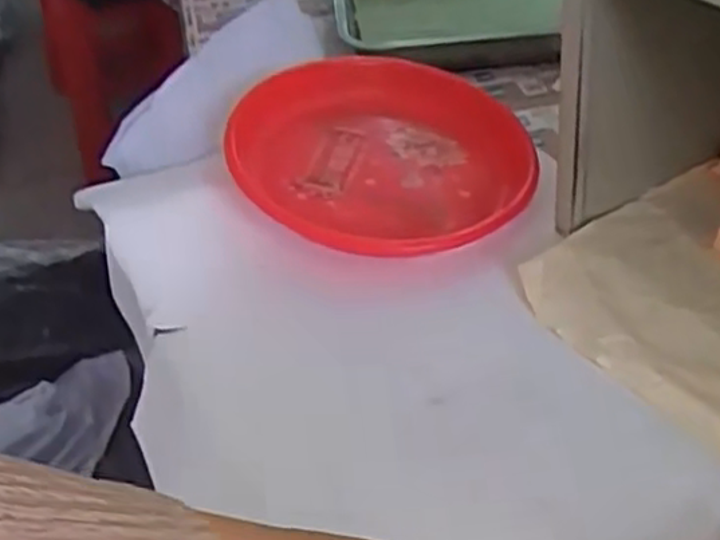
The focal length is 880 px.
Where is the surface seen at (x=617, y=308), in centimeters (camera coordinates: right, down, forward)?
(16.8, 2.5, 56.1)

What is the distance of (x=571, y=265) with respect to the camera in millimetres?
595

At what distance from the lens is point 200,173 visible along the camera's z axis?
0.721 meters

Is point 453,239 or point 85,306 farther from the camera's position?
point 85,306

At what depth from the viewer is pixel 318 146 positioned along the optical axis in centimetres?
70.5

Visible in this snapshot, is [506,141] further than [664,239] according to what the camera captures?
Yes

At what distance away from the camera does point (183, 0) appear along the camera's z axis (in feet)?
3.955

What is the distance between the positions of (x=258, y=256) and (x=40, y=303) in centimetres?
57.0

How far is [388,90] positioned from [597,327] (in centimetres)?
29.1

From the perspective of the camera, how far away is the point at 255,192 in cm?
63.6

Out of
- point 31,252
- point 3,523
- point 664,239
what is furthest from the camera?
point 31,252

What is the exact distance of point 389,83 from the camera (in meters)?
0.741

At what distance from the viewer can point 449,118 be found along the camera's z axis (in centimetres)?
74.8

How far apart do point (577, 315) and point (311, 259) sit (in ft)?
0.665

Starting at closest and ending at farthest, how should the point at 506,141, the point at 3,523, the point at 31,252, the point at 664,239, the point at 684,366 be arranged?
1. the point at 3,523
2. the point at 684,366
3. the point at 664,239
4. the point at 506,141
5. the point at 31,252

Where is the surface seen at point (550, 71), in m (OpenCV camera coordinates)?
(0.191, -0.199, 0.871)

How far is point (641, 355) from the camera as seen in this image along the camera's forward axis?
1.765ft

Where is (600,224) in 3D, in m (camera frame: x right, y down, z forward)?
(0.176, -0.034, 0.633)

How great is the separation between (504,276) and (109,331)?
669 millimetres

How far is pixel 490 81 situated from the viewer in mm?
910

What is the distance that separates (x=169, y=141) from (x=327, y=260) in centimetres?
18.4

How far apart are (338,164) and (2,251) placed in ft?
1.789

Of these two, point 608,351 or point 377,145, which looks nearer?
point 608,351
